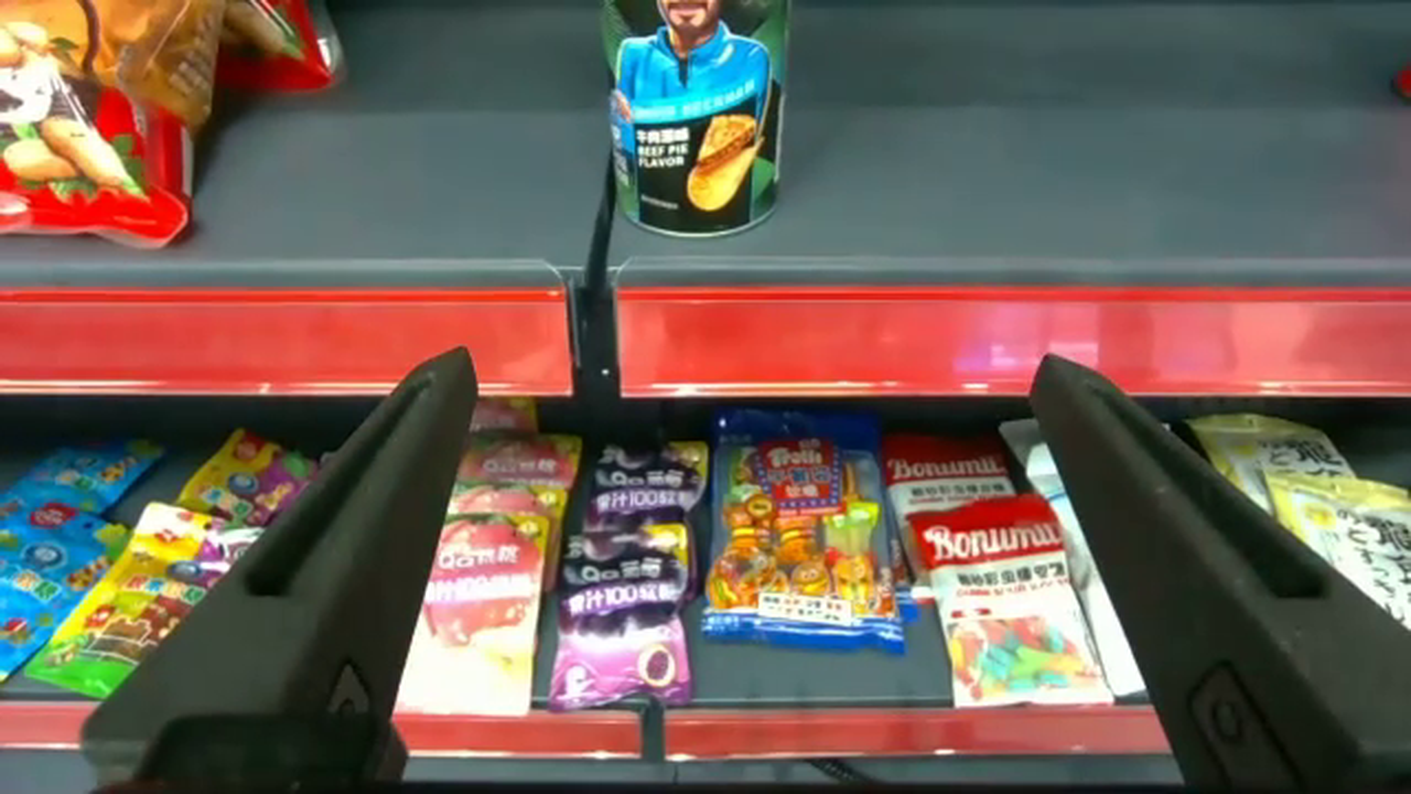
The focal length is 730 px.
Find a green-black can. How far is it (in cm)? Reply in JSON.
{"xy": [695, 111], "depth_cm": 24.6}
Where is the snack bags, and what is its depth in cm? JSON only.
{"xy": [805, 530], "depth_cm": 63.6}
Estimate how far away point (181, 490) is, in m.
0.710
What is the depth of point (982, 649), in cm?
58.5
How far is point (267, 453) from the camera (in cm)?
72.4
